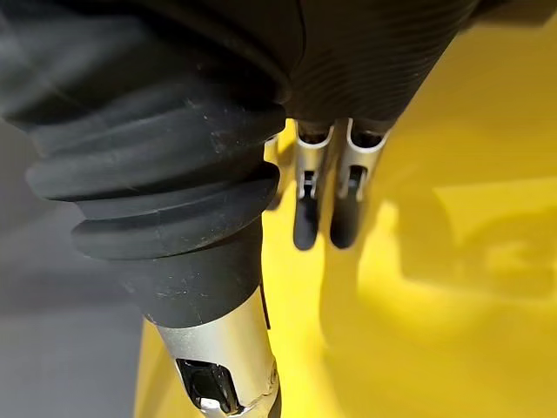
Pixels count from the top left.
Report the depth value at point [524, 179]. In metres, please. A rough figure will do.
0.13 m, roughly.
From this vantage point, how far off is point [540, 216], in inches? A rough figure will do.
Roughly 5 in from the viewpoint.
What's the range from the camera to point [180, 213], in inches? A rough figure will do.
Its depth is about 3 in.
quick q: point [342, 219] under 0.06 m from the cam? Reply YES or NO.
NO
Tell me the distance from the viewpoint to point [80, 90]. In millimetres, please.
46 mm or so.
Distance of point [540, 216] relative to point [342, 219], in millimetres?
Approximately 104 mm.
